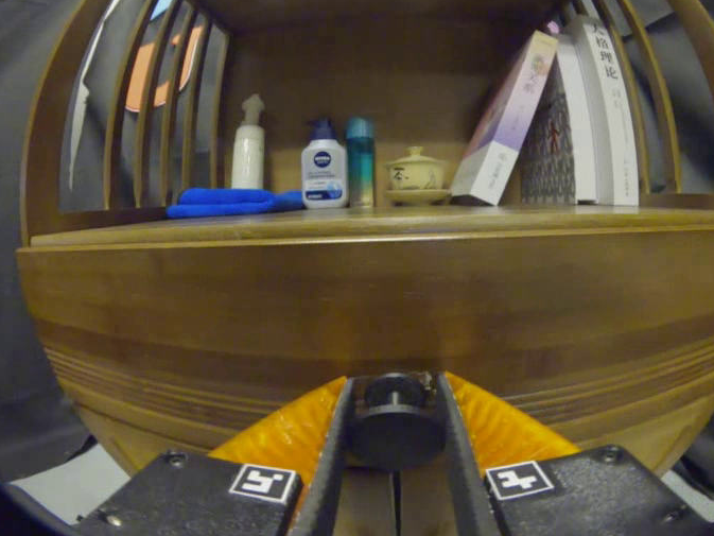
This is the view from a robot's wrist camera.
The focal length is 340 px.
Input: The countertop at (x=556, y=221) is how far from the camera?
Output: about 12.3 centimetres
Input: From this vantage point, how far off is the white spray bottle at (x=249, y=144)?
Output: about 42.5 centimetres
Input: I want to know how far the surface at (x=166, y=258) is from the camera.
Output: about 14.0 centimetres
